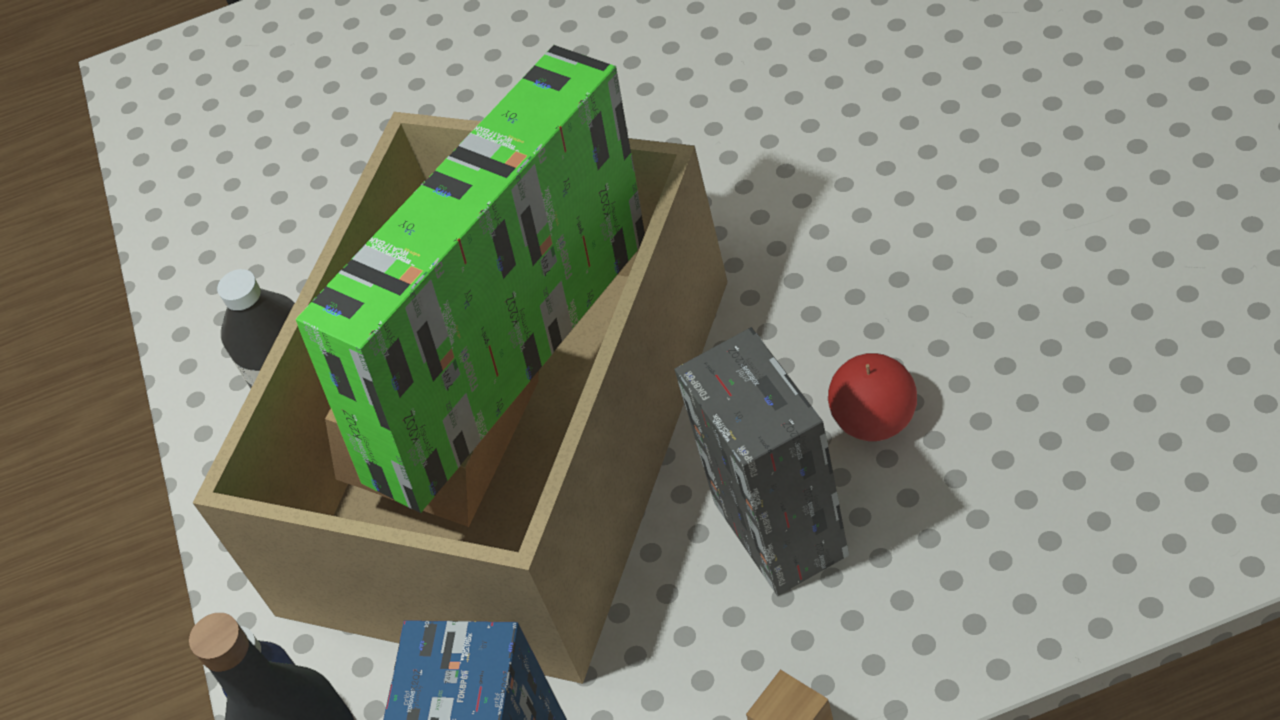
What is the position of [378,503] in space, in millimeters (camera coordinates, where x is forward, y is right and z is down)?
(1467, -210, 115)

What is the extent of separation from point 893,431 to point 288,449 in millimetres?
459

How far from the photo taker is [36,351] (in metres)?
2.69

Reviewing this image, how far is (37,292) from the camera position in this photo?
2.76m

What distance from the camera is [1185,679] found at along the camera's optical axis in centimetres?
206.1

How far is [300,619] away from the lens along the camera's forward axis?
1413 millimetres

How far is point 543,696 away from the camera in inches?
47.82

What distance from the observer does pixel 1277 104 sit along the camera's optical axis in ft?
5.05

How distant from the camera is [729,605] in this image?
1.36 meters

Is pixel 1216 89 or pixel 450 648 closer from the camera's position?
pixel 450 648

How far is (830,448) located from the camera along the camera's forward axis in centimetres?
142.0

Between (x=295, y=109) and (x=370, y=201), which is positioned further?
(x=295, y=109)

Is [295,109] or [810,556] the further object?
[295,109]

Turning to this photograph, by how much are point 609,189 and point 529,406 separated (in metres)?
0.23

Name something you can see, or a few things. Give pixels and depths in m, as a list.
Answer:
- box (764, 459): 1.217 m

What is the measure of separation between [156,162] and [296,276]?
0.23 meters

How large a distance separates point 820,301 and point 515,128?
0.36 m

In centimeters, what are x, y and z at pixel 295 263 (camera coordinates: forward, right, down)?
(164.3, -31.0, -8.7)
